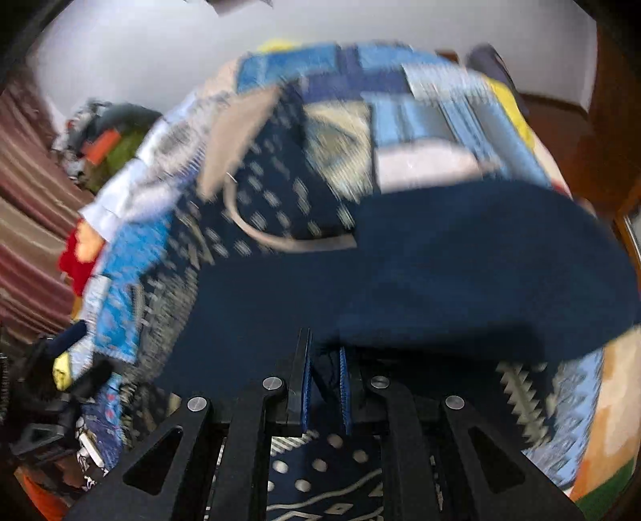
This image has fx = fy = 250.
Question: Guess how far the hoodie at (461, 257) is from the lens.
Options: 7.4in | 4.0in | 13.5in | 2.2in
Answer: 4.0in

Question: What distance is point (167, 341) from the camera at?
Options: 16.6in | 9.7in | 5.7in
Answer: 9.7in

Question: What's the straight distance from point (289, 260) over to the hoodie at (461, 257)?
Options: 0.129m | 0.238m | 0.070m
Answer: 0.129m

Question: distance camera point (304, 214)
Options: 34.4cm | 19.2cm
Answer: 19.2cm

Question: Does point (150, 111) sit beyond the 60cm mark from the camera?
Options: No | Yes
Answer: Yes

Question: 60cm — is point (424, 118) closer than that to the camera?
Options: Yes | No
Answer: Yes

